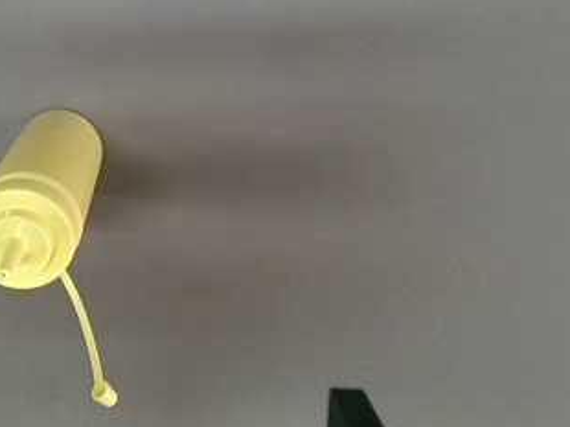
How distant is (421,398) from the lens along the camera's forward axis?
659 mm

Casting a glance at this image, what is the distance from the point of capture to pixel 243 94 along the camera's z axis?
0.527 metres

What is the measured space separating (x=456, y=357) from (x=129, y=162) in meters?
0.324

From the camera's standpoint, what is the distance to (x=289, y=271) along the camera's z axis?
593 millimetres

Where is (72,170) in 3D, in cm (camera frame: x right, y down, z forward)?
(-13.0, -2.6, 42.4)

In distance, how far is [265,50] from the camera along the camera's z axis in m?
0.515

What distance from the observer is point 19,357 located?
0.599 meters

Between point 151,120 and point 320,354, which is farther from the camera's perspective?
point 320,354

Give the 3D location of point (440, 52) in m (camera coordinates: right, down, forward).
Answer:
(0.111, -0.118, 0.532)

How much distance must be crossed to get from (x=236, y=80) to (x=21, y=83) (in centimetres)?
16.1

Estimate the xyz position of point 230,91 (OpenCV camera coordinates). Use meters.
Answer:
(-0.041, -0.091, 0.524)

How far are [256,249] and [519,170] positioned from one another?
0.211 meters

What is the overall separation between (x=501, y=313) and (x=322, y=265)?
0.156 meters

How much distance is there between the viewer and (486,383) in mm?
659

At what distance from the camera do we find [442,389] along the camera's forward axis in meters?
0.656

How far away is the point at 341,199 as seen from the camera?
57.1 cm

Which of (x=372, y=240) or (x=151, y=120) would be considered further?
(x=372, y=240)

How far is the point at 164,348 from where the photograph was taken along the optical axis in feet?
2.005

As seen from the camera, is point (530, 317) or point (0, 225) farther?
point (530, 317)

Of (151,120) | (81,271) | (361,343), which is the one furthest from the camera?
(361,343)

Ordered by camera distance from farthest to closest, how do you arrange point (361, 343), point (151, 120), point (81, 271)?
point (361, 343), point (81, 271), point (151, 120)

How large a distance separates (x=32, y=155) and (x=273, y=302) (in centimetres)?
25.8

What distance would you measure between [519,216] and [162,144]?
286 mm
